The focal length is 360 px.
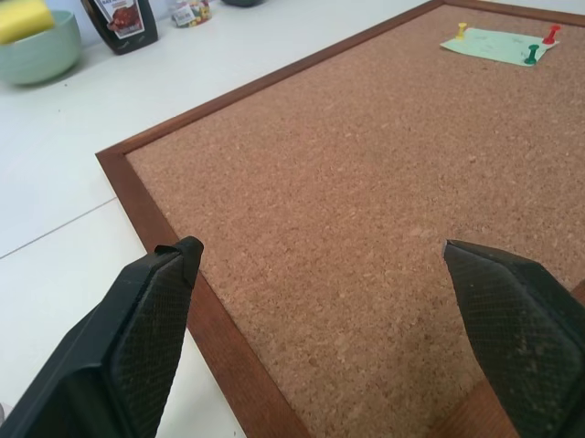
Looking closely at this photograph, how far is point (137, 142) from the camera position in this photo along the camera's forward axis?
279 millimetres

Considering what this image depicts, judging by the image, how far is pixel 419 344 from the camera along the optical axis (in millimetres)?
135

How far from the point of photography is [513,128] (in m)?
0.21

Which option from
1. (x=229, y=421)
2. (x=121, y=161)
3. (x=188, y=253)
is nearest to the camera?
(x=188, y=253)

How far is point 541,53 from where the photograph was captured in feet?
0.89

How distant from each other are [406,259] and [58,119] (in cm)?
37.0

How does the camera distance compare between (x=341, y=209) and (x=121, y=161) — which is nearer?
(x=341, y=209)

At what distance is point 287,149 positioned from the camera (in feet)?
0.79

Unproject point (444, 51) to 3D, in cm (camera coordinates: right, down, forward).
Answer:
(12.8, -14.4, 30.1)

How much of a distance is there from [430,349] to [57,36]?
50.3cm

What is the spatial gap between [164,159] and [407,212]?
172 millimetres

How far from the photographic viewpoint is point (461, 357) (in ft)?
0.42

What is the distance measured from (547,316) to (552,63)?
0.911ft

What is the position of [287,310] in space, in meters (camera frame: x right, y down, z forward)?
(-0.002, 0.038, 0.154)

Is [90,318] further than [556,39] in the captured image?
No

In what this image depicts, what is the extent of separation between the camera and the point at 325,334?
14.4 centimetres

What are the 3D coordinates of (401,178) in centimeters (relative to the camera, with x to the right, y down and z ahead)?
(6.1, -2.4, 20.0)

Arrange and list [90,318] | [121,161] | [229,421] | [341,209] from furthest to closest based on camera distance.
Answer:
[121,161] → [341,209] → [229,421] → [90,318]

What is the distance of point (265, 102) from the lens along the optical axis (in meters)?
0.29

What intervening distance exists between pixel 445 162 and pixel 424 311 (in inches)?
3.86

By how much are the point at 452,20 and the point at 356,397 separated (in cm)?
36.5

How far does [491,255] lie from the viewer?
3.25 inches

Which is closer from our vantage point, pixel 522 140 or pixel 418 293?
pixel 418 293
